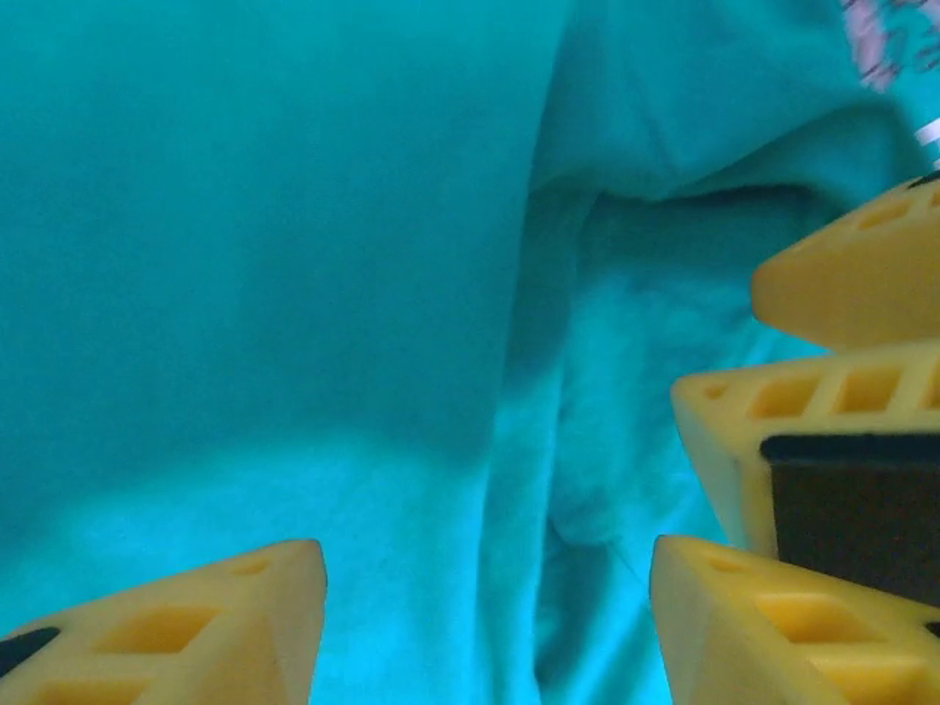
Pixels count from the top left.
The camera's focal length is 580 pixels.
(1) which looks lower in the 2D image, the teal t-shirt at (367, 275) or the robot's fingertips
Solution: the robot's fingertips
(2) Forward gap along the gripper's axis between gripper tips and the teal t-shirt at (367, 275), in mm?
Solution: 53 mm
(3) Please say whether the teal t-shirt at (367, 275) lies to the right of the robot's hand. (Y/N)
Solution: N
